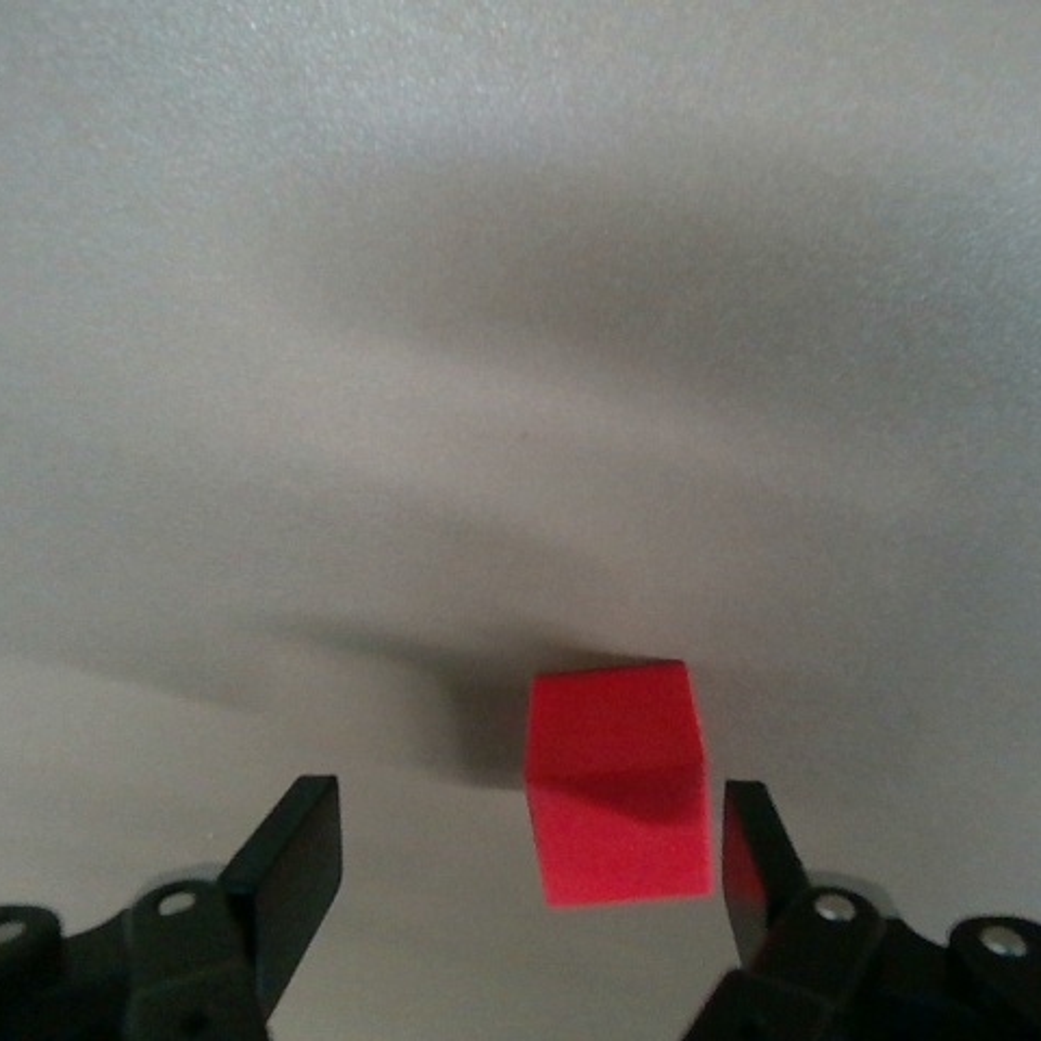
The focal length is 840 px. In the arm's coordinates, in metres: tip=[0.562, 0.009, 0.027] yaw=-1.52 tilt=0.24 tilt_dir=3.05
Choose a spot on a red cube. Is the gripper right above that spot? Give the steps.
Red cube: pixel (621, 784)
Going straight down, the gripper lands at: (530, 847)
Gap right in the image ~ 0.018 m
Gap up in the image ~ 0.020 m
Image right, in the arm's axes = (cos(yaw), sin(yaw)) = (cos(-1.52), sin(-1.52)) = (0.051, -0.999)
Image up, in the arm's axes = (-sin(yaw), cos(yaw)) = (0.999, 0.051)
Move = gap right * image right + gap up * image up = 0.018 * (0.051, -0.999) + 0.020 * (0.999, 0.051) = (0.021, -0.017) m
New position = tip + move = (0.562, 0.009) + (0.021, -0.017) = (0.583, -0.008) m
Length of the move = sqrt(0.021**2 + (-0.017)**2) = 0.027 m
Lined up (within 0.02 m)? 0.027 >= 0.02, so no
